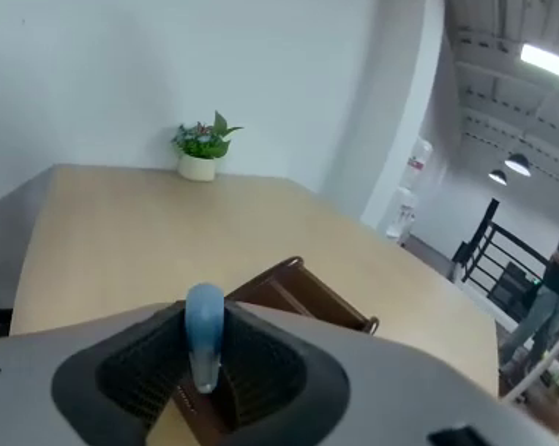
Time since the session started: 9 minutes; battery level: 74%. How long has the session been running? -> 9 minutes
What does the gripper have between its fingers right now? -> It has a rounded, upright blue object that looks paler or see-through toward its lower end.
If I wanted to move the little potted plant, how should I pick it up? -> Hold it by the sides of its pot and keep it upright so the leaves aren't crushed.
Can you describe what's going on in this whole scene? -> A gripper is reaching over a light wood-coloured table with a dark brown slatted or divided piece on it and a leafy plant at the far end. Behind the table is a pale wall, and to the right a larger room opens up with hanging lamps, a dark railing and someone partly in view at the edge.
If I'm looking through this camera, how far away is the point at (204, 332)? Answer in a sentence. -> The z-distance from the camera to the point at (204, 332) is 9.0cm.
